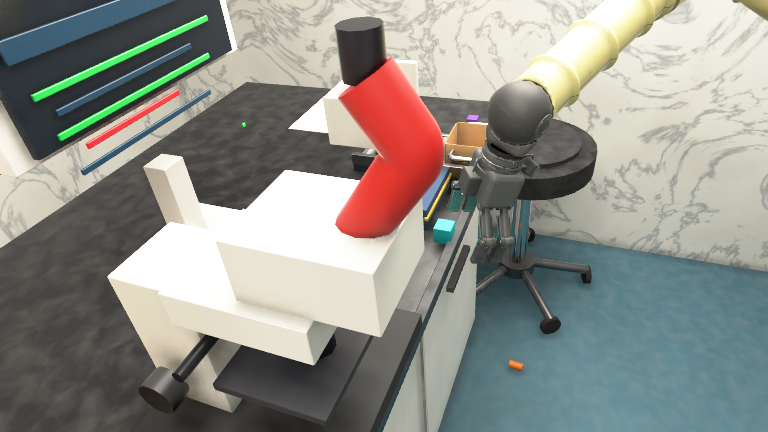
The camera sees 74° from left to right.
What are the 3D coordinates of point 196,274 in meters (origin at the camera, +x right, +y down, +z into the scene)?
(-0.205, 0.064, 0.559)

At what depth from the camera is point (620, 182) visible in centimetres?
205.5

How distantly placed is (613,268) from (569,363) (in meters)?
0.558

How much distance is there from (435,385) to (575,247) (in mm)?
1112

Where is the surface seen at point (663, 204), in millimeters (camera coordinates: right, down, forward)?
(1115, -46, 2042)

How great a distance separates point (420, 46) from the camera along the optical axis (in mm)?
2034

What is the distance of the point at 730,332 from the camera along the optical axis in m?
1.822

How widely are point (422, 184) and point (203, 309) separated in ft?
0.894

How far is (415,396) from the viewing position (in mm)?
1246

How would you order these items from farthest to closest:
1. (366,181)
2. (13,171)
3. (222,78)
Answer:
(222,78)
(13,171)
(366,181)

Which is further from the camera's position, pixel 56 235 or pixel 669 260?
pixel 669 260

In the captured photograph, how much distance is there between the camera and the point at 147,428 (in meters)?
0.676

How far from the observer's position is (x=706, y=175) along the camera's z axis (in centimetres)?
191.4

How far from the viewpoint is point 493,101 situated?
69.2 cm

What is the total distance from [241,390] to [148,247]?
210 millimetres

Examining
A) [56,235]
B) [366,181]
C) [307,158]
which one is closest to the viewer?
[366,181]

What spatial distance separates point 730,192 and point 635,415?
3.062ft

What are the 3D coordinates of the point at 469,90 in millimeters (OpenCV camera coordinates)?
(345, -506, 2065)

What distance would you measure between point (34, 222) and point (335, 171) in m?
1.502

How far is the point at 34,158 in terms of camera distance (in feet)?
2.222

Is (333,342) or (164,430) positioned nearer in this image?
(333,342)

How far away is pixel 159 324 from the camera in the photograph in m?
0.612

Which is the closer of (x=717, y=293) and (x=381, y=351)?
(x=381, y=351)
